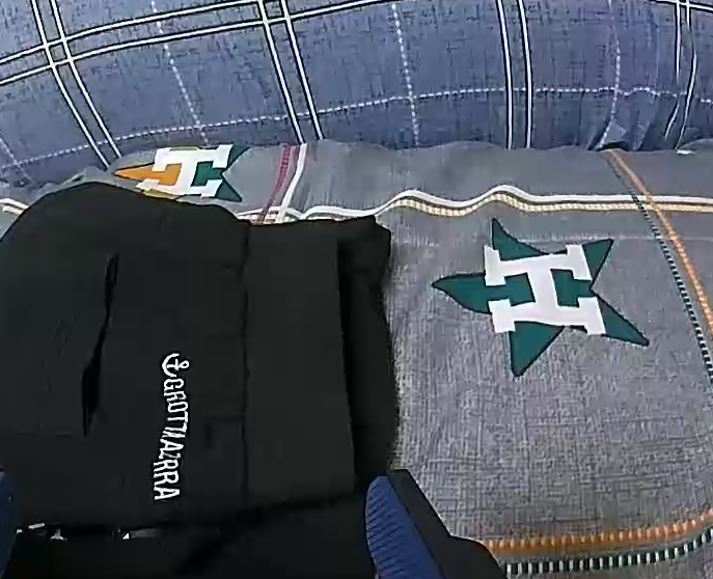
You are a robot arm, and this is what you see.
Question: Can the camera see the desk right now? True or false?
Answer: False.

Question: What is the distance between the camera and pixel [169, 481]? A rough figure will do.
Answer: It's roughly 18 cm from the lens.

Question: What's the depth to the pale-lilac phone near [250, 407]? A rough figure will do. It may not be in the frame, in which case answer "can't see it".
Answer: can't see it

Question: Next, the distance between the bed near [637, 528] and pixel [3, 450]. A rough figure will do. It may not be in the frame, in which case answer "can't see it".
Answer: Just about 24 cm.

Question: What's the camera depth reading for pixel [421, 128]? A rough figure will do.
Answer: The depth is 44 cm.

